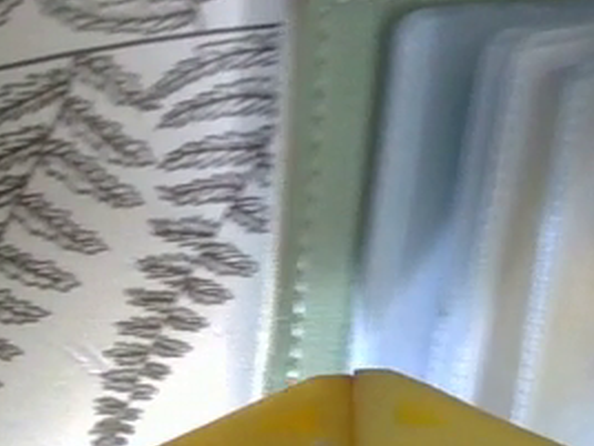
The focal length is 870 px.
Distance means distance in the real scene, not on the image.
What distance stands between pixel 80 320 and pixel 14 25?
1.28 inches

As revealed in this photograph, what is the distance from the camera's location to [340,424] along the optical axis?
82 mm

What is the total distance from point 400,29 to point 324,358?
0.143ft

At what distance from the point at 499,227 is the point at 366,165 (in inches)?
0.91

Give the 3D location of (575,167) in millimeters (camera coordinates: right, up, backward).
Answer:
(38, 8, -117)

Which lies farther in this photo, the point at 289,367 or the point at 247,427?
the point at 289,367

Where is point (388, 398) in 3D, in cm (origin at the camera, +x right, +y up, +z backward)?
(0.9, -1.7, -8.7)

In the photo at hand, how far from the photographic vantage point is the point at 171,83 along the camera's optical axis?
0.09 metres

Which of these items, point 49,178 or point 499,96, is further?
point 499,96

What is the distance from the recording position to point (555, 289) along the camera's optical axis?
0.408 ft

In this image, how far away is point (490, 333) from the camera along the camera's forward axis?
0.402ft

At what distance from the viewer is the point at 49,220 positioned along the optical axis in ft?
0.29

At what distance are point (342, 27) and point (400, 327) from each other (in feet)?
0.14

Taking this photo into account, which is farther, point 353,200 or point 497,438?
point 353,200

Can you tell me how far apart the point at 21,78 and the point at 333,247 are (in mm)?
44

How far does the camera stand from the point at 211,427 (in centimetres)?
8.3

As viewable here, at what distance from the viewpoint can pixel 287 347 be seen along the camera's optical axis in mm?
111

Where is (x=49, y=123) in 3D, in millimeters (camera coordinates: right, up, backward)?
(-24, 10, -83)

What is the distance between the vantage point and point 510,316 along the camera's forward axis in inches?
4.83

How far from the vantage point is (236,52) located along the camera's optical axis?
0.09 meters
